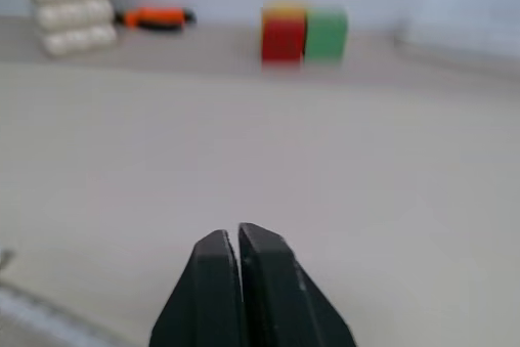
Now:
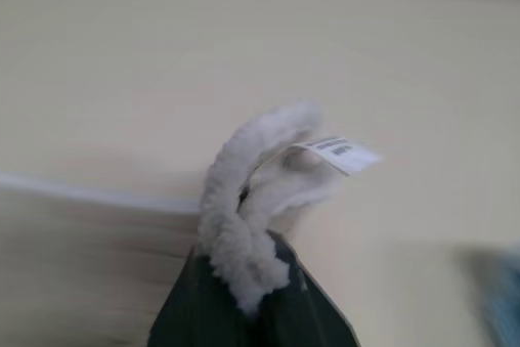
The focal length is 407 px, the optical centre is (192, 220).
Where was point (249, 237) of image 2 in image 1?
moved
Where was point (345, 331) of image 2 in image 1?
on the gripper
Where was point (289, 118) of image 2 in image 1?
moved
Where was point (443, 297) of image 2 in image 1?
out of view
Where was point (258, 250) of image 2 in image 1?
moved
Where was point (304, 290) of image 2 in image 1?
on the gripper
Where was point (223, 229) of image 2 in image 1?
moved
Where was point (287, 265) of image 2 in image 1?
on the gripper
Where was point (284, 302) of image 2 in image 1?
on the gripper
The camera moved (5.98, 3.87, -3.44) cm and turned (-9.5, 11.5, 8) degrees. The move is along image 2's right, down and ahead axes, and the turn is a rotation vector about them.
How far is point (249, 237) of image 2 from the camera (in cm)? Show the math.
In image 1: it moved, so can't triangulate
Depth ≈ 7.0 cm
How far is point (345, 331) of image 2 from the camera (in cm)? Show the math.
In image 1: it moves with the camera, so can't triangulate
Depth ≈ 6.2 cm
